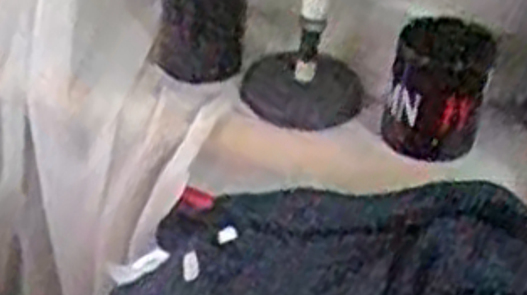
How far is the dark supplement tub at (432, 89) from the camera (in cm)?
100.4
